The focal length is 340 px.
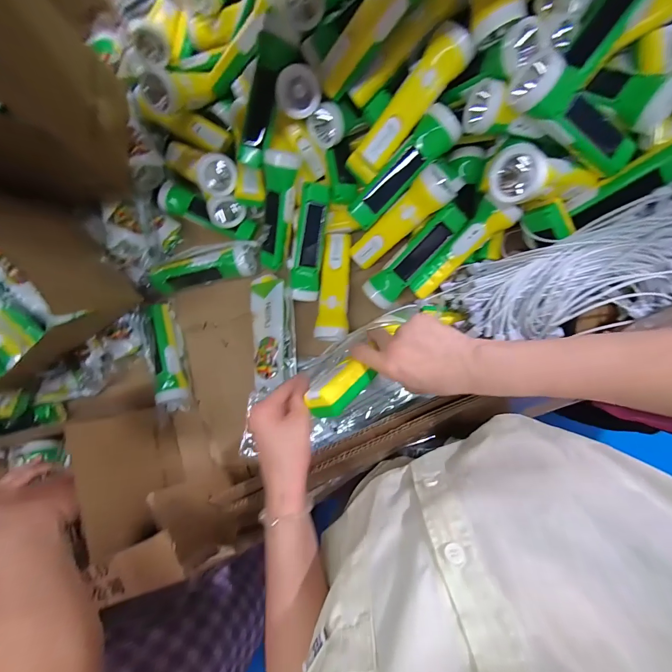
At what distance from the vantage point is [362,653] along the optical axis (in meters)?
0.18

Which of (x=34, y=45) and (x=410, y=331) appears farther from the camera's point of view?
(x=34, y=45)

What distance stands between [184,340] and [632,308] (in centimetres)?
64.0

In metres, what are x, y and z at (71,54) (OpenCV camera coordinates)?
(-0.311, -0.331, 0.411)

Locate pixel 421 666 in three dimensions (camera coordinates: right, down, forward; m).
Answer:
(0.043, 0.163, 0.162)

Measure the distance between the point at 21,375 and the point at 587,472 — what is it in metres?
0.76

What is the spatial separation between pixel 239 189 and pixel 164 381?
1.050ft

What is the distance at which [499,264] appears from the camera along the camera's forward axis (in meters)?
0.46

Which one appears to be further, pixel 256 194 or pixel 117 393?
pixel 117 393

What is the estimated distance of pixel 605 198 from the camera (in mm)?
393

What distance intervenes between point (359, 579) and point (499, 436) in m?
0.16

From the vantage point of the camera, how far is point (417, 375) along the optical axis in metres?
0.32

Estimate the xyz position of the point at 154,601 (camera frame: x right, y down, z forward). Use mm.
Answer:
(-259, 379, 480)

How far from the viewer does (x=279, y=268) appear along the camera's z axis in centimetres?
53.2

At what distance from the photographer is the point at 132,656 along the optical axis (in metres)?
0.40

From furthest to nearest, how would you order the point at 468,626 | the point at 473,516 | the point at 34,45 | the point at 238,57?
the point at 238,57 → the point at 34,45 → the point at 473,516 → the point at 468,626

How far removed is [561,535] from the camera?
7.09 inches

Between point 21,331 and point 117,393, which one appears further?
point 117,393

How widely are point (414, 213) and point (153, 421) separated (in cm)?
50.2

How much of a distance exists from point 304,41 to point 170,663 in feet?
2.56

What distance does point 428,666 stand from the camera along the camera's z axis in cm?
16.2

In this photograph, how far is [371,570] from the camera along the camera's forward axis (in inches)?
8.85

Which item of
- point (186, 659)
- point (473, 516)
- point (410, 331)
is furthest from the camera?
point (186, 659)
